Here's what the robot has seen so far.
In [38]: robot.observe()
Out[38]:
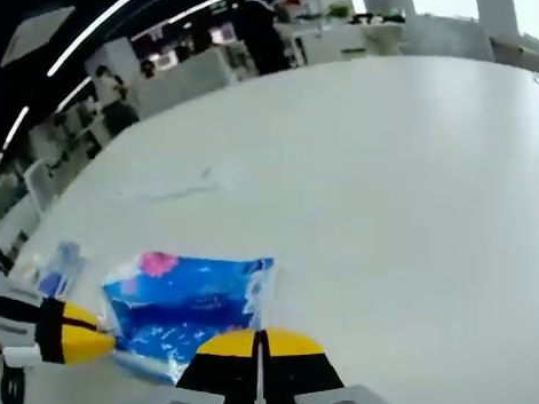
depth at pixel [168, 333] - 14.8 cm
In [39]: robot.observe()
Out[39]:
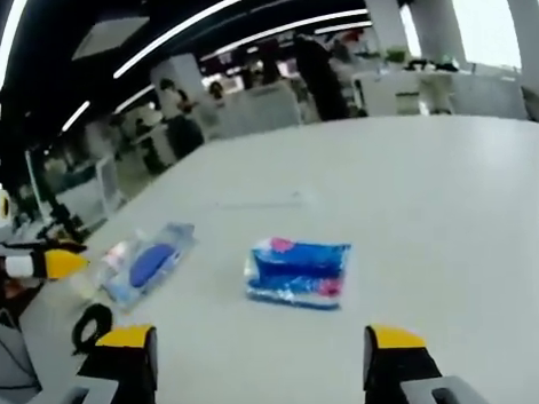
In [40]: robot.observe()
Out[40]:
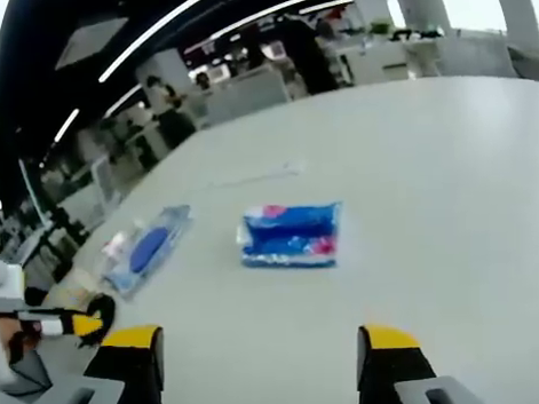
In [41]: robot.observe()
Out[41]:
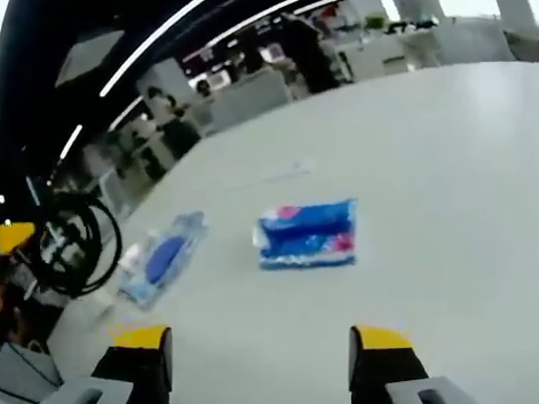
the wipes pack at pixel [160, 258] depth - 43.7 cm
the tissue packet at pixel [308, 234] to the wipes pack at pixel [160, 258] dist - 30.3 cm
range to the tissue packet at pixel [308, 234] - 30.6 cm
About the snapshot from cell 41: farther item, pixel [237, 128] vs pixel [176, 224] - pixel [237, 128]
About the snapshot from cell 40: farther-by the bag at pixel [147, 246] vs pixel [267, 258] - 13.2 cm
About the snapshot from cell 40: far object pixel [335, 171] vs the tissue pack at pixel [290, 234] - pixel [335, 171]
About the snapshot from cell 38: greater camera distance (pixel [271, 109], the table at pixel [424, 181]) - pixel [271, 109]
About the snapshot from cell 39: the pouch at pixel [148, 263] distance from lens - 42.0 cm
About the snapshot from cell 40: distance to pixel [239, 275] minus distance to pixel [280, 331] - 8.6 cm
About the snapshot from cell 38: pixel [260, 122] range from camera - 41.8 cm
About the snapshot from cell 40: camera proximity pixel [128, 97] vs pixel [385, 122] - pixel [385, 122]
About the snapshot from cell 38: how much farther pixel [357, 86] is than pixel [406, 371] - 34.4 cm
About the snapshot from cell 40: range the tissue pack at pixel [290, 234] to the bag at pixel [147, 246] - 30.1 cm
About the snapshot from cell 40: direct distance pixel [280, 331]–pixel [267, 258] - 10.1 cm
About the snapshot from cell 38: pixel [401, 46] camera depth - 176.1 cm
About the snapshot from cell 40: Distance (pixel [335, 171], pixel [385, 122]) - 22.3 cm
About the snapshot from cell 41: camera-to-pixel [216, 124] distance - 124.5 cm
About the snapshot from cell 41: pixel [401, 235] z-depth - 25.3 cm
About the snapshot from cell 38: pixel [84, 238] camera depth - 33.1 cm
